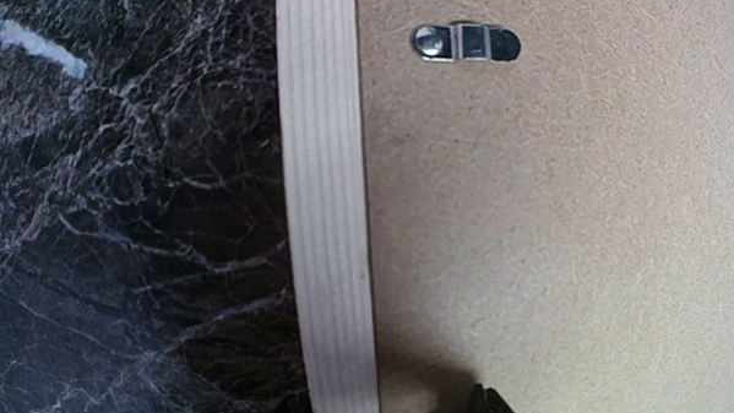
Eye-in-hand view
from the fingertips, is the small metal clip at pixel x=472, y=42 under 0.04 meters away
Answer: No.
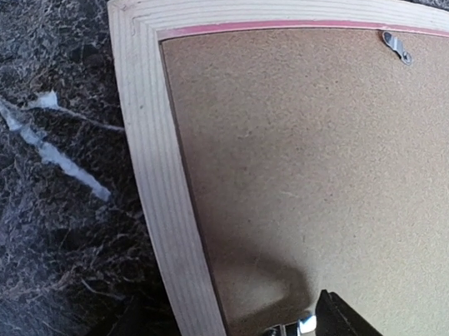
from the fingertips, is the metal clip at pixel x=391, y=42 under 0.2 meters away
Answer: Yes.
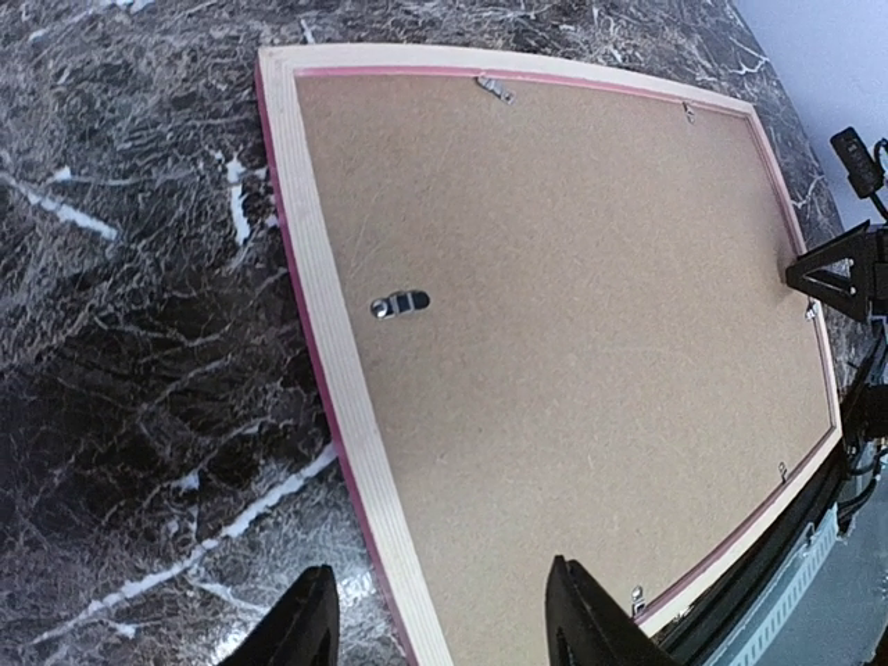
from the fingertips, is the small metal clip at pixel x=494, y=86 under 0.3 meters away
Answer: Yes.
